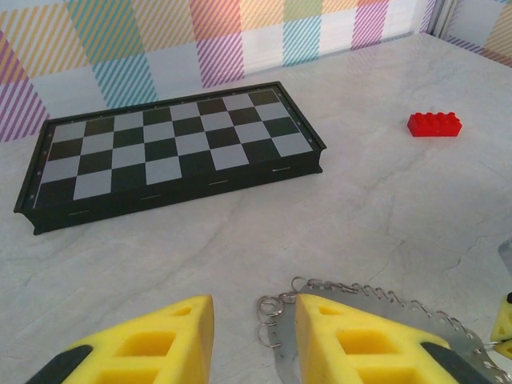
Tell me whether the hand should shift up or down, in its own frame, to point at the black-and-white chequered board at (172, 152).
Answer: Down.
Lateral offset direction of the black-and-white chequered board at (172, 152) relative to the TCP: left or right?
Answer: Left.
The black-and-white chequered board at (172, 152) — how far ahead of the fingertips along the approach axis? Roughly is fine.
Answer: 30 centimeters.
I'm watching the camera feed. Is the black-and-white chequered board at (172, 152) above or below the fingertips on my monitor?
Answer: Above.
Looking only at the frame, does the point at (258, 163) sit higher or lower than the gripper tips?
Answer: Higher.
